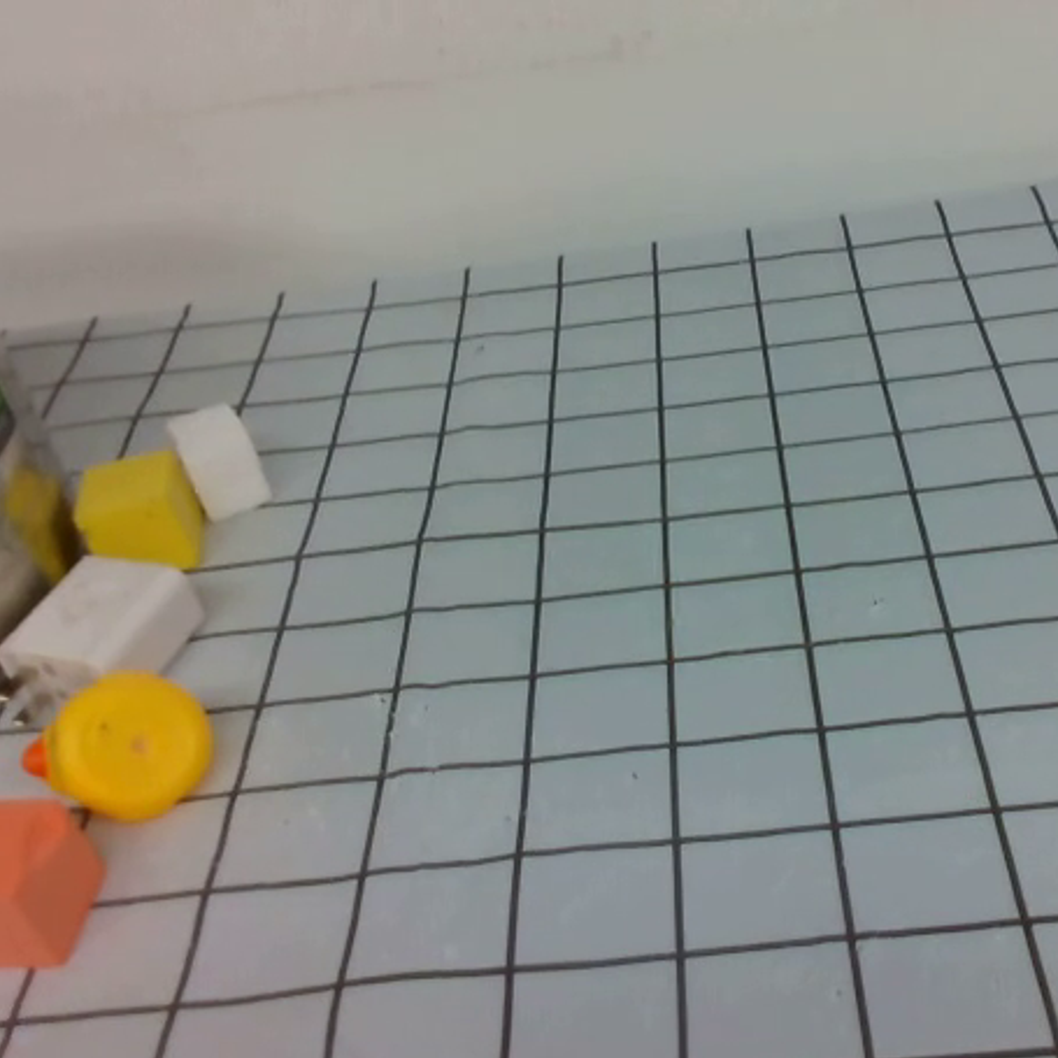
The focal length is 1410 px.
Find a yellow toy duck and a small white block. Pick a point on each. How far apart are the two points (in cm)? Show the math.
Yellow toy duck: at (126, 745), depth: about 44.9 cm
Small white block: at (222, 459), depth: about 57.2 cm
Offset across the image: about 10.2 cm
Depth offset = 57.2 - 44.9 = 12.3 cm
Straight-line distance = sqrt(offset across the image^2 + depth offset^2) = sqrt(10.2^2 + 12.3^2) = 16.0 cm
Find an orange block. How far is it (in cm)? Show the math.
Pixel: (19, 882)
Edges: (31, 801), (31, 968)
Span in the image = 968 - 801 = 167 px
True span: about 4.9 cm
Distance from the camera = focal length * true span / span in the image = 1410 * 4.9 / 167 = 41.4 cm
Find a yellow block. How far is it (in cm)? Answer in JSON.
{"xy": [138, 508], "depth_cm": 53.9}
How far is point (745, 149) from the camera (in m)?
0.708
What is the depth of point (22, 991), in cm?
41.6
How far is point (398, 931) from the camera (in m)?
0.416
